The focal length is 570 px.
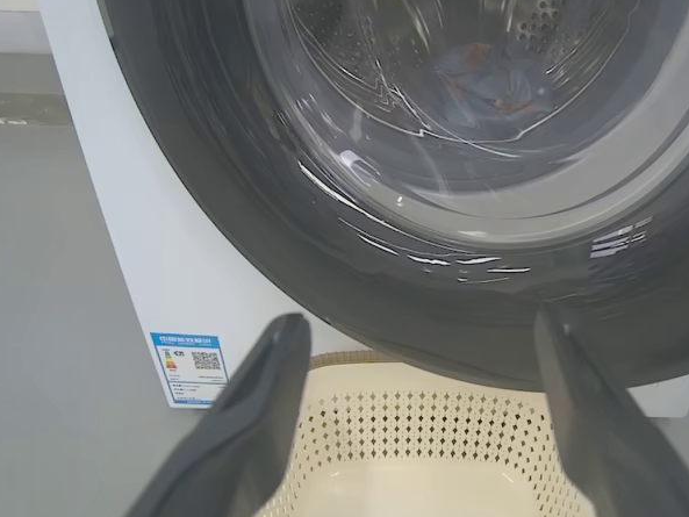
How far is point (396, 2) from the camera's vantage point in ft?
1.29

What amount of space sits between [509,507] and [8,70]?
3.867 ft

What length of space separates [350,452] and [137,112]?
37.2 centimetres

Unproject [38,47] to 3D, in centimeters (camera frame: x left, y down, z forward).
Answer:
(59.9, -42.0, 118.7)

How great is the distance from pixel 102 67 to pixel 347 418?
1.207ft

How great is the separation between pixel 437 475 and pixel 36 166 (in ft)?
2.70

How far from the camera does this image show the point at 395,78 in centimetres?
42.2

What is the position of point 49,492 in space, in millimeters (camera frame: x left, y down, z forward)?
(276, 222, 592)

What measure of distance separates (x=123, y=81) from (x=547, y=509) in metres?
0.50

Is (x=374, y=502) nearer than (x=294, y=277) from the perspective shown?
No

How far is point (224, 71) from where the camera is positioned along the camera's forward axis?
0.40 metres

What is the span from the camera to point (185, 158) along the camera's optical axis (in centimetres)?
41.4

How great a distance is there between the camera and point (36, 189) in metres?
0.95

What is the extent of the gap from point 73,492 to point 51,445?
66mm

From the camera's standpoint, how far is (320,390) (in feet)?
1.77

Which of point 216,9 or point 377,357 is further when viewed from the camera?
point 377,357

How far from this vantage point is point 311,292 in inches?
16.59

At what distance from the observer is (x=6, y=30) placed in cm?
116.9

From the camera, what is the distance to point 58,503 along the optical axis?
581 millimetres

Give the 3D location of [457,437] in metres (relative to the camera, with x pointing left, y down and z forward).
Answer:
(-0.115, 0.182, 0.571)

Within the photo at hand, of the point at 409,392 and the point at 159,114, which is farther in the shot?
the point at 409,392
